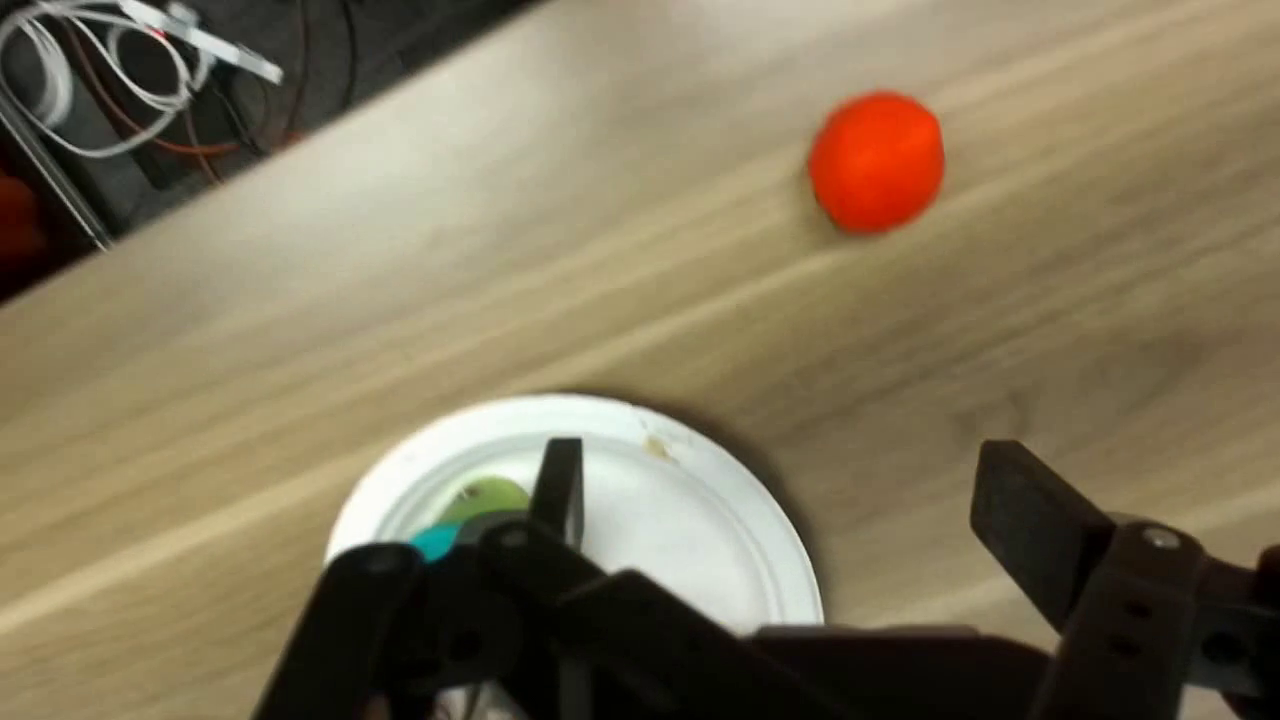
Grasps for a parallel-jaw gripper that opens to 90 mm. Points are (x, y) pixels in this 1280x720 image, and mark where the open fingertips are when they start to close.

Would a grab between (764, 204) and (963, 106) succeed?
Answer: Yes

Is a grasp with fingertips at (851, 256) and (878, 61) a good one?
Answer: Yes

